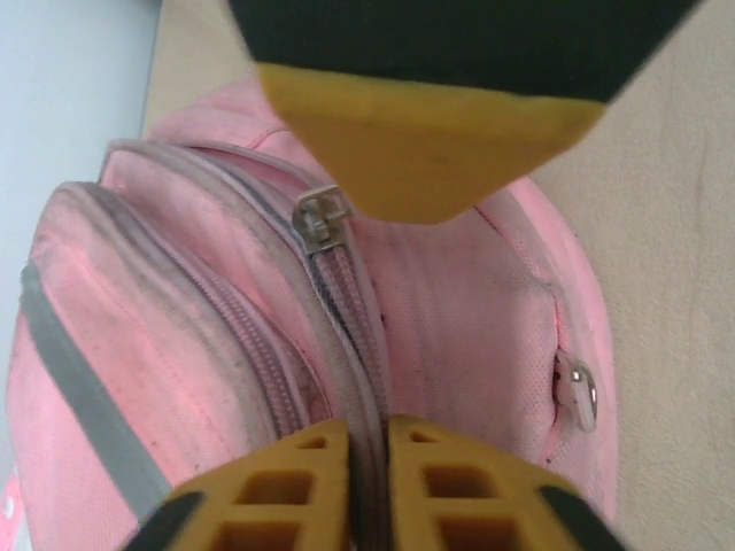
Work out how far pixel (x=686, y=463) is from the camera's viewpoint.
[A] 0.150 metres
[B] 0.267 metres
[A]
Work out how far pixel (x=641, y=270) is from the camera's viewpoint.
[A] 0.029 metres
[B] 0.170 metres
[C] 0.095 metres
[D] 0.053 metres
[B]
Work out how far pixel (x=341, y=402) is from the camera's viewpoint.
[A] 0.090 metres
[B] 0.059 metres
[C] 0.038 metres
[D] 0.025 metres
[A]
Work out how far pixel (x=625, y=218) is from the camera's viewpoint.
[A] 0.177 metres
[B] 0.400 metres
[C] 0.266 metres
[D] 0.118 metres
[A]
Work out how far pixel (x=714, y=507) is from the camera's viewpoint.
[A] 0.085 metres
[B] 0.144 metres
[B]
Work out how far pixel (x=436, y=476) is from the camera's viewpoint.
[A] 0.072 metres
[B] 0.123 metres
[A]
